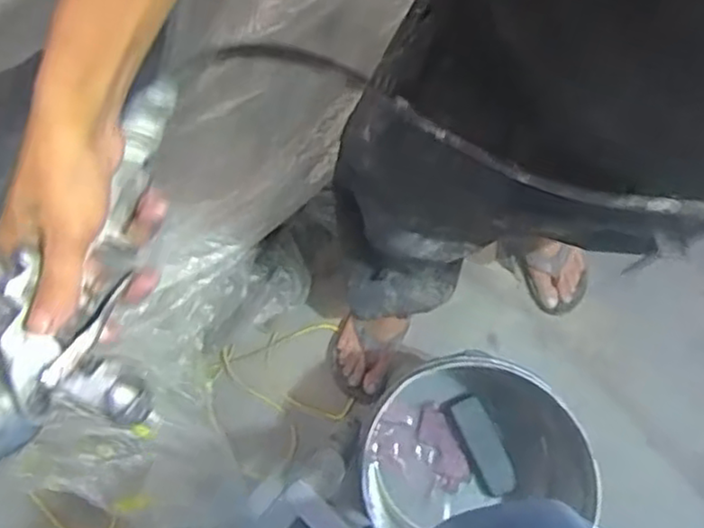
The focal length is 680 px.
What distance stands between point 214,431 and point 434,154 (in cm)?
72.1

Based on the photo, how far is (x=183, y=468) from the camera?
3.625ft

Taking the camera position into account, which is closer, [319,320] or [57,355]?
[57,355]

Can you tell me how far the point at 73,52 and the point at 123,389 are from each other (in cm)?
20.3

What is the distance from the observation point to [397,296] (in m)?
1.088

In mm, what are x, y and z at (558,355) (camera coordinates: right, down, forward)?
(366, 161, 1254)

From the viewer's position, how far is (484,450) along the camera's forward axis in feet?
3.565

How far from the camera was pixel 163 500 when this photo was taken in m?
1.071

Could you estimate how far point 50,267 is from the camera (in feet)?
1.234

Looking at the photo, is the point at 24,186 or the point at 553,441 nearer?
the point at 24,186

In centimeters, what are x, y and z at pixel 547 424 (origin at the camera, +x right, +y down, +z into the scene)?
(29.9, 24.6, 108.4)

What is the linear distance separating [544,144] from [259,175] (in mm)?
539

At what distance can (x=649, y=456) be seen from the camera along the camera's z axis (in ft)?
4.080

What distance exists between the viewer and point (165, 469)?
42.80 inches

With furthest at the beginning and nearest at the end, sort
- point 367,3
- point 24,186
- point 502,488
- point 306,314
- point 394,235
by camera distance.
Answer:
point 306,314 → point 502,488 → point 367,3 → point 394,235 → point 24,186

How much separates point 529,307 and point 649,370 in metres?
0.238

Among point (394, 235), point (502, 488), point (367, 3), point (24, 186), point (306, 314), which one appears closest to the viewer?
point (24, 186)

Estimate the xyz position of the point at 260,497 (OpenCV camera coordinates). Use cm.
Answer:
(-15.3, 37.9, 113.1)

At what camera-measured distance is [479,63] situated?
20.66 inches

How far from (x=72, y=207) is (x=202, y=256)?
0.620m

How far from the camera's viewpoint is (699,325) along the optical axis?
4.228ft

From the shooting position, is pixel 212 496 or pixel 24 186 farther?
pixel 212 496

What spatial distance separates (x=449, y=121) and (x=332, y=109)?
17.99 inches
